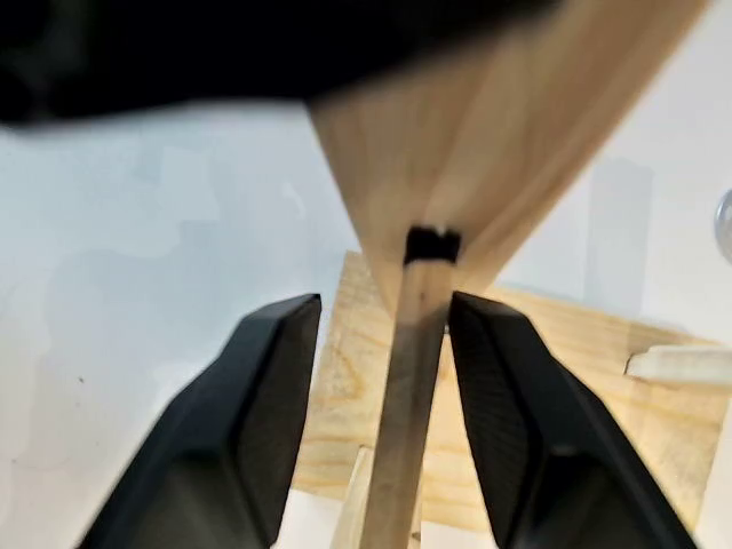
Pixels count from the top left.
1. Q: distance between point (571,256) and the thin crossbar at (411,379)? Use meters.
0.195
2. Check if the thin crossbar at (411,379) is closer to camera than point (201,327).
yes
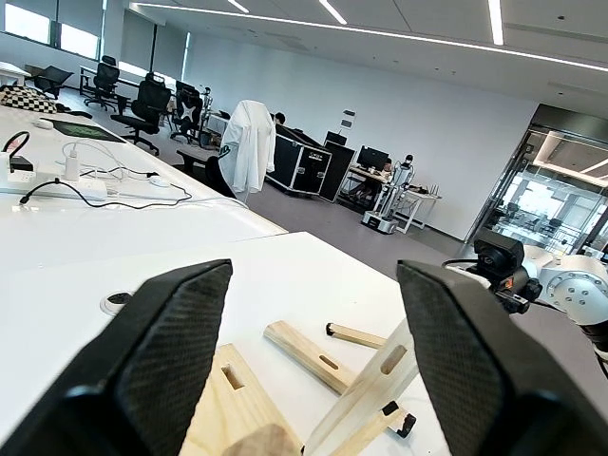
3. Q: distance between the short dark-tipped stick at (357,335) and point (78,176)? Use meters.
0.768
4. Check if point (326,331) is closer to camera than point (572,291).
no
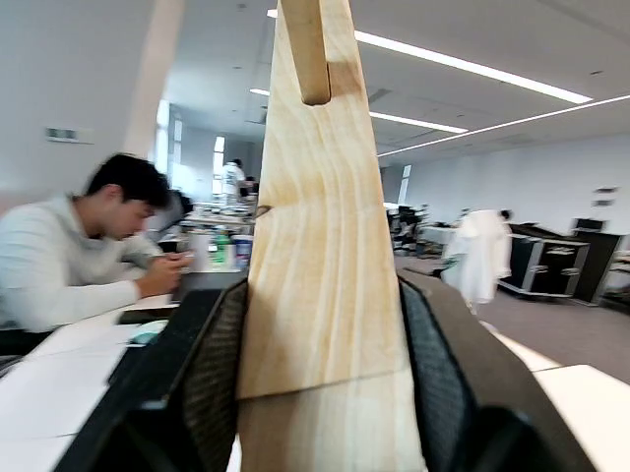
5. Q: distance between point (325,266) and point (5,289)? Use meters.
0.968
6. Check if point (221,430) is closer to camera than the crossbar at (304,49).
yes
